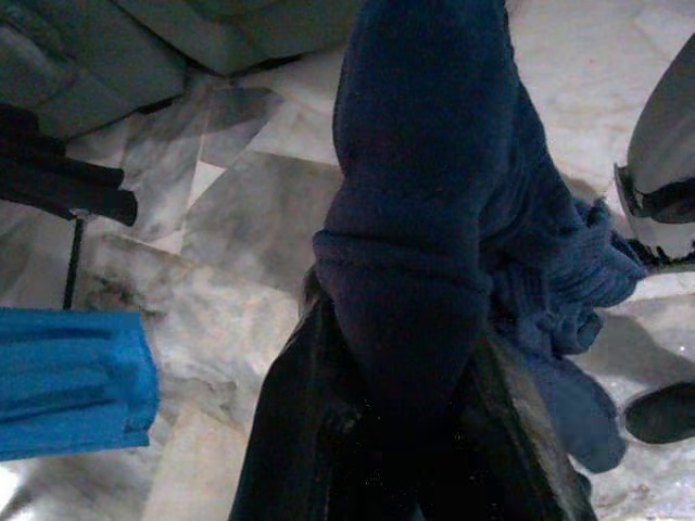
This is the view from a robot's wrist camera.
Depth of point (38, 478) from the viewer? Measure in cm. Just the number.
104.8
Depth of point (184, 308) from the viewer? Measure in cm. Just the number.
99.2
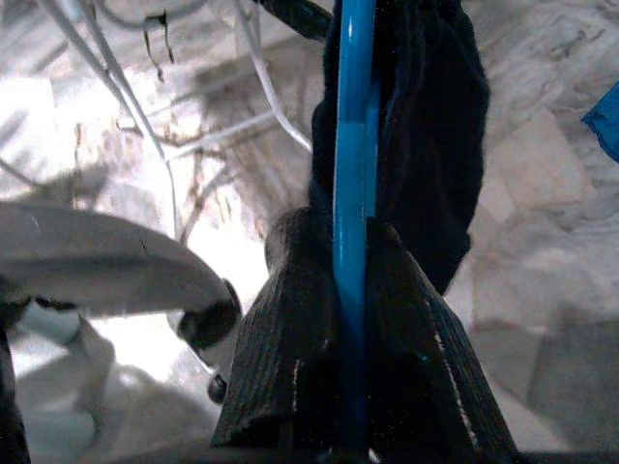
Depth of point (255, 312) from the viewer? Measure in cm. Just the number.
6.5
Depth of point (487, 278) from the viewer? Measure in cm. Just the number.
85.5
